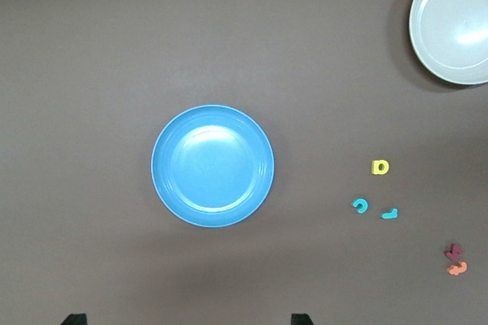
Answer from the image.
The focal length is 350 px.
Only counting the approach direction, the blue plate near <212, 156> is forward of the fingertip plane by 41.3 centimeters.
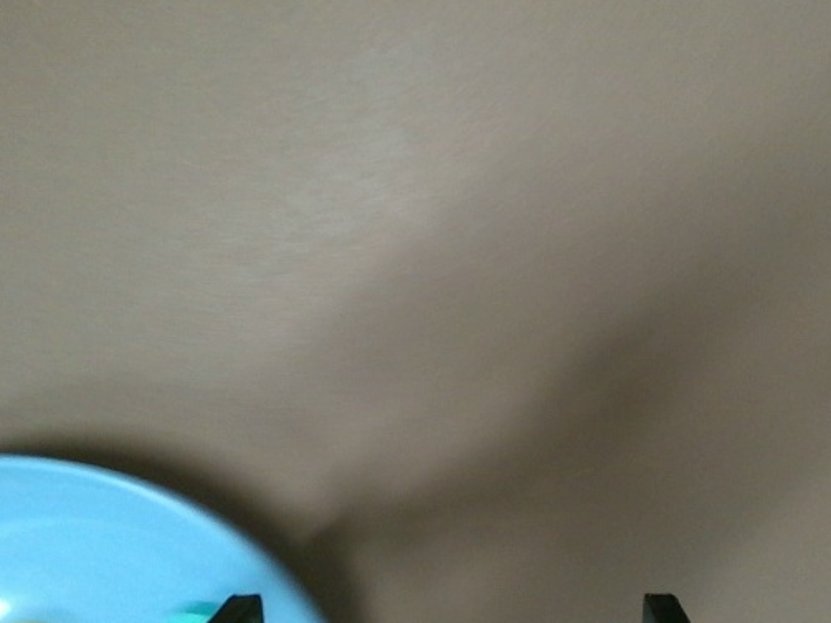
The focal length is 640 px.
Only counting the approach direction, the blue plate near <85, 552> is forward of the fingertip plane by 4.0 centimeters.
